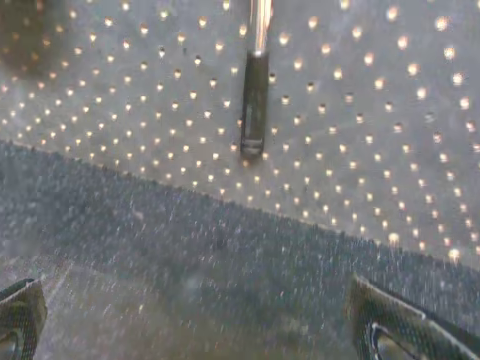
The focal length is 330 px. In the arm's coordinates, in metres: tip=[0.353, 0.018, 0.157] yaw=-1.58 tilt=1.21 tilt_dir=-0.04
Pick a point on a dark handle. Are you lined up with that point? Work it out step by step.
Dark handle: at (254, 100)
Where the gripper would land if lowered vertically: below the picture
Gap right in the picture ≈ 0.039 m
Gap up in the picture ≈ 0.143 m
Picture right, in the arm's axes = (cos(yaw), sin(yaw)) = (cos(-1.58), sin(-1.58)) = (-0.009, -1.000)
Picture up, in the arm's axes = (-sin(yaw), cos(yaw)) = (1.000, -0.009)
Move = gap right × picture right + gap up × picture up = 0.039 × (-0.009, -1.000) + 0.143 × (1.000, -0.009) = (0.143, -0.040) m
Target = tip + move = (0.353, 0.018) + (0.143, -0.040) = (0.496, -0.022) m
Length of the move = √(0.143² + (-0.040)²) = 0.148 m
Lined up (within 0.02 m)? 0.148 ≥ 0.02, so no
